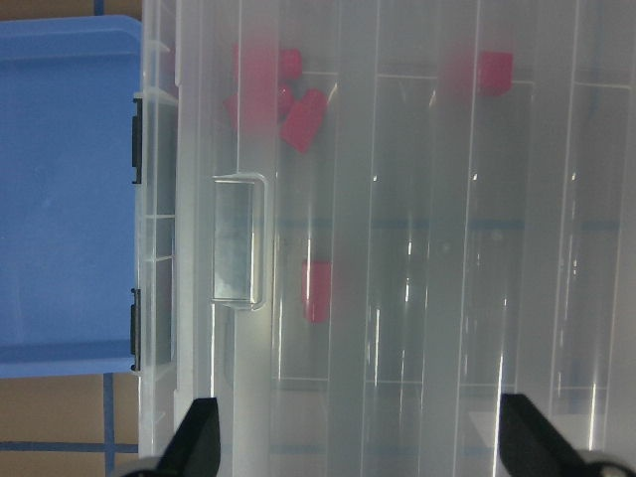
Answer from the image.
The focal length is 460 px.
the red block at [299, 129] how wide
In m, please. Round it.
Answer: 0.02 m
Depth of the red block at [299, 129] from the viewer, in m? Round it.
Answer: 0.30 m
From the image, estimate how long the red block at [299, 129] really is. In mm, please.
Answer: 40 mm
